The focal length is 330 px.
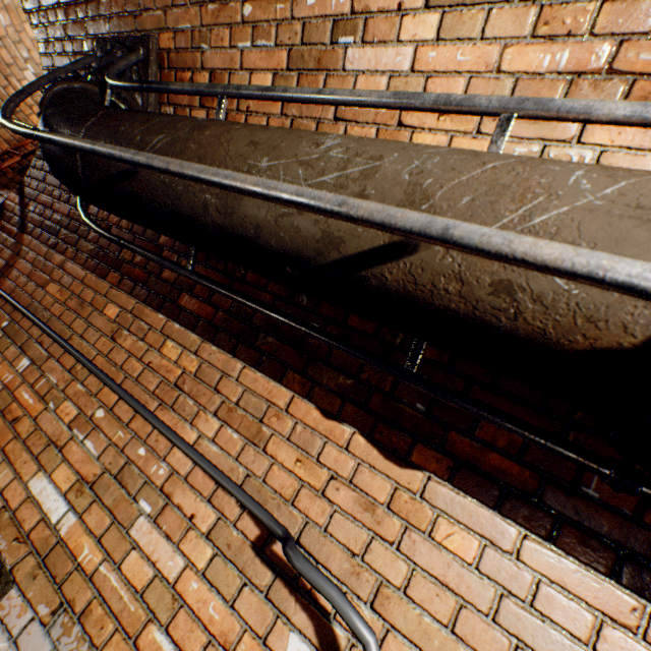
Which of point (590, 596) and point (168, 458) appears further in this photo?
point (168, 458)

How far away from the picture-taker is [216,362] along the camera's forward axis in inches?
64.9

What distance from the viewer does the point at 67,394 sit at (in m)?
1.82

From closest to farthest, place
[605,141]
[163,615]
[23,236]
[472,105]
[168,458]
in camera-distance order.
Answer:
[472,105] → [605,141] → [163,615] → [168,458] → [23,236]

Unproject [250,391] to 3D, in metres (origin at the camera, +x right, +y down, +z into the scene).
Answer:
(-0.35, 0.31, 1.52)

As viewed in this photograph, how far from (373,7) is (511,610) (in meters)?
2.13

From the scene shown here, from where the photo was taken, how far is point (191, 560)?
4.07ft

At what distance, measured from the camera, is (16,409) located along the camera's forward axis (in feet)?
6.02

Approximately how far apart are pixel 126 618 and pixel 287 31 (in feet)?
8.14

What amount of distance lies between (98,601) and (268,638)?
0.68 meters

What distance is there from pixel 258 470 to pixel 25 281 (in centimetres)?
251

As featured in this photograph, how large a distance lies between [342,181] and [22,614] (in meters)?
1.93

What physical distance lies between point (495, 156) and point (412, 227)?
335 millimetres

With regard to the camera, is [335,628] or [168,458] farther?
[168,458]

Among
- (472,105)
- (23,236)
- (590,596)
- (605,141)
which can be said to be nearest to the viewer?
(472,105)

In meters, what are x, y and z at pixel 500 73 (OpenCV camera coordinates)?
(0.60, -0.86, 1.11)

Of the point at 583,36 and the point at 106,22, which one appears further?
the point at 106,22

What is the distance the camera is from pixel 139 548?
130 cm

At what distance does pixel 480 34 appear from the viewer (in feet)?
3.63

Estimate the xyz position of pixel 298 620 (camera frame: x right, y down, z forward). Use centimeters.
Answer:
(-9, 98, 108)

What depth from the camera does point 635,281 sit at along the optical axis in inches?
15.7

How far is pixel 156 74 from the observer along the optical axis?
6.59ft

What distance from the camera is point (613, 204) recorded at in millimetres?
536
